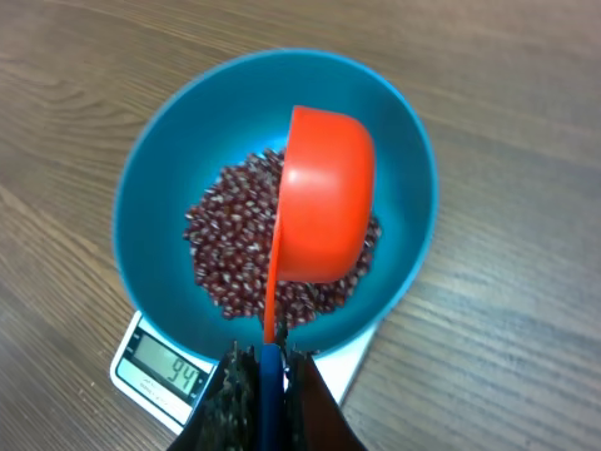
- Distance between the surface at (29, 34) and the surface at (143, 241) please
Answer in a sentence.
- The distance separating the surface at (29, 34) and the surface at (143, 241) is roughly 390 millimetres.
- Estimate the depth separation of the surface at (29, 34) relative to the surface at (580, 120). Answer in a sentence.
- The surface at (29, 34) is farther from the camera than the surface at (580, 120) by 168 millimetres.
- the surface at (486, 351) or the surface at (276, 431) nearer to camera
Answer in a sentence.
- The surface at (486, 351) and the surface at (276, 431) differ in depth, and the closer of them is the surface at (276, 431).
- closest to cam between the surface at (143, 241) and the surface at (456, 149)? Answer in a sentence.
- In the depth comparison of the surface at (143, 241) and the surface at (456, 149), the closer one is the surface at (143, 241).
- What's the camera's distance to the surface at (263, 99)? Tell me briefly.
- The surface at (263, 99) sits 251 millimetres from the camera.
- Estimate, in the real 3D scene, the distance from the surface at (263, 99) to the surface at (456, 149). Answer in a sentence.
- The vector from the surface at (263, 99) to the surface at (456, 149) has a length of 144 millimetres.
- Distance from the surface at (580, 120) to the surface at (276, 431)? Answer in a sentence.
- Going straight from the surface at (276, 431) to the surface at (580, 120) covers 306 millimetres.
